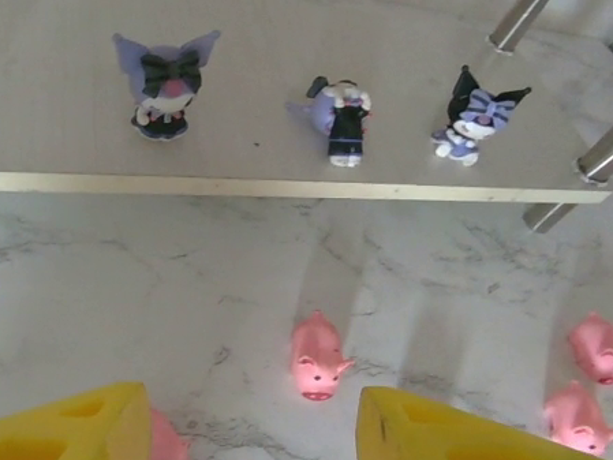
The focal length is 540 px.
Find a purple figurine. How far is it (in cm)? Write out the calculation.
Pixel: (478, 112)
Edge pixels: (448, 106), (500, 129)
Size in the image = sqrt((500 - 448)**2 + (129 - 106)**2) = 57 px
Real size ~ 3.7 cm
Depth = focal length * real size / size in the image = 540 * 3.7 / 57 = 35.1 cm
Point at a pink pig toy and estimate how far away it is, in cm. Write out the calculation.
Pixel: (317, 365)
Edge pixels: (299, 325), (334, 391)
Size in the image = sqrt((334 - 299)**2 + (391 - 325)**2) = 75 px
Real size ~ 4.2 cm
Depth = focal length * real size / size in the image = 540 * 4.2 / 75 = 30.2 cm
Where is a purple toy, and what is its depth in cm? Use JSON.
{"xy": [163, 74], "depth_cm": 26.3}
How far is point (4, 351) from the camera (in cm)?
27.9
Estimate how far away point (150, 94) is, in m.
0.268
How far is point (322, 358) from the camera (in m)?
0.301
